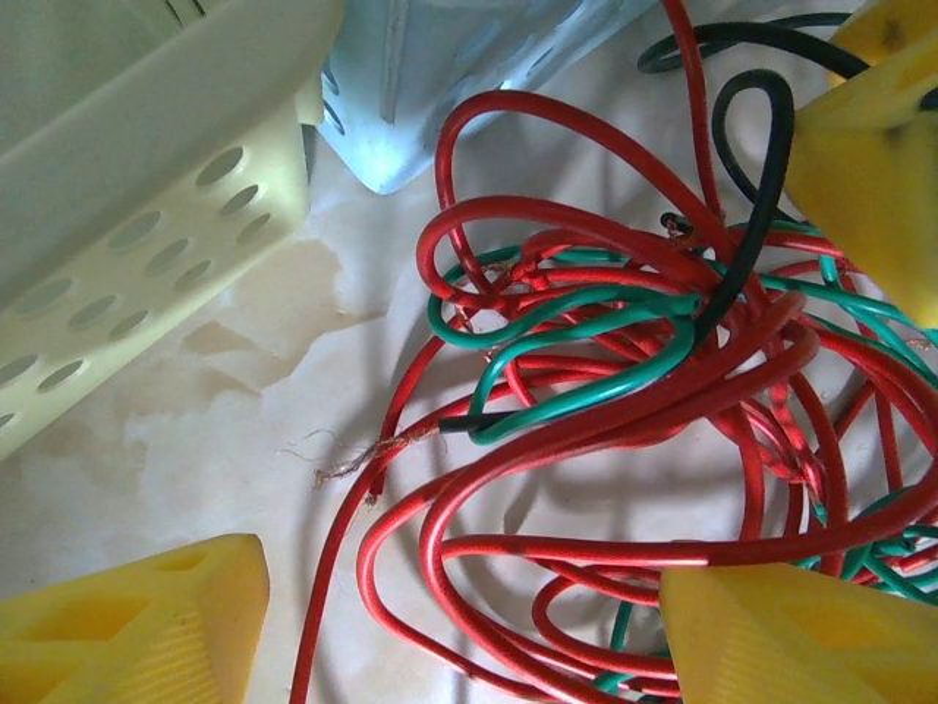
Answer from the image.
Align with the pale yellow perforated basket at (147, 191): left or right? left
